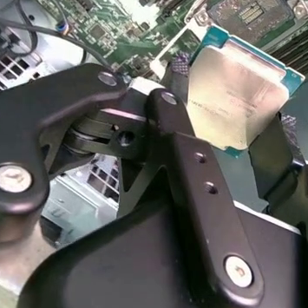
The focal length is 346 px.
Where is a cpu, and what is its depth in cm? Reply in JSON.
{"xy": [237, 89], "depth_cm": 14.3}
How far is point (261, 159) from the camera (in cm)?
14.7
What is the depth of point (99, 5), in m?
0.304
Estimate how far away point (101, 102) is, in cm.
9.6
